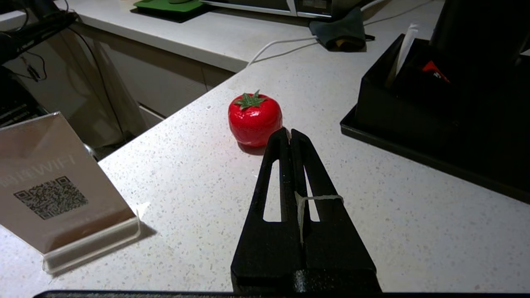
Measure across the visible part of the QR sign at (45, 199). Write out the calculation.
Actual size ≈ 10.5 cm
Opposite edges: (7, 228), (96, 162)
Apparent size = √((96 − 7)² + (228 − 162)²) = 111 px
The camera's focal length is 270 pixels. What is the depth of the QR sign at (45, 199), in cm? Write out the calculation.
Depth = focal length × actual size ÷ apparent size = 270 × 10.5 ÷ 111 = 25.5 cm
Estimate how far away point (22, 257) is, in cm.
29.6
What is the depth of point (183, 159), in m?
0.387
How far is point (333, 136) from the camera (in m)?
0.398
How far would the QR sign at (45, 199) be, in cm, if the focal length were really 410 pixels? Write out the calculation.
Depth = focal length × actual size ÷ apparent size = 410 × 10.5 ÷ 111 = 38.8 cm
